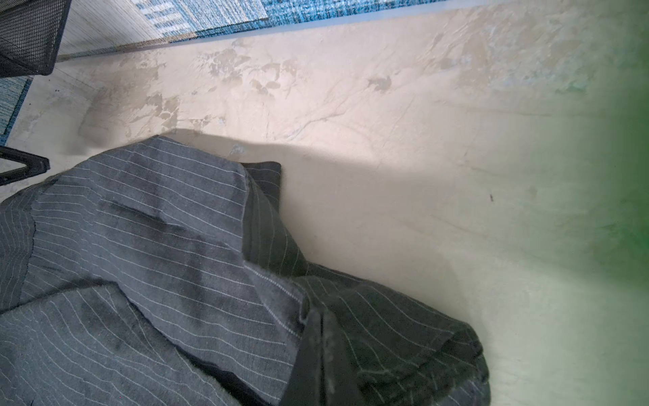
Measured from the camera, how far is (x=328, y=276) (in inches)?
7.36

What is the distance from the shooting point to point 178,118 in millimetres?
299

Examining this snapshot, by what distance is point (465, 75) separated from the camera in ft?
0.63

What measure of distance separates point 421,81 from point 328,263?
171 millimetres

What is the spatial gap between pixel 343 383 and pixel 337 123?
0.20m

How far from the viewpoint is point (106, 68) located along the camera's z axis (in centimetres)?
38.8

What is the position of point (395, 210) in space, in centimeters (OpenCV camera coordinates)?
(6.1, 0.8, 18.6)

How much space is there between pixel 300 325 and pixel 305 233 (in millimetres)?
96

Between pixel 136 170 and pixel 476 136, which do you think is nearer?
pixel 476 136

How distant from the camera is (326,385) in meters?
0.06

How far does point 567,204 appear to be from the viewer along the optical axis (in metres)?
0.15

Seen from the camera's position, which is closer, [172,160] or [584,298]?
[584,298]

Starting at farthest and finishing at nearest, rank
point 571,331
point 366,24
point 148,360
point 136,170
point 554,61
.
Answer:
point 136,170 → point 366,24 → point 148,360 → point 554,61 → point 571,331

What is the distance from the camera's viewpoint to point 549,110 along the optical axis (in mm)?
167

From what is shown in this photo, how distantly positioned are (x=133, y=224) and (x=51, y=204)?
0.535ft

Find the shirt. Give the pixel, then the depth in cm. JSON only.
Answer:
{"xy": [158, 246], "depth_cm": 22.3}

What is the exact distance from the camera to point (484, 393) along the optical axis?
0.14m

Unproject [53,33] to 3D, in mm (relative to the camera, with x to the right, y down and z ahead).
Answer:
(-326, -191, 279)
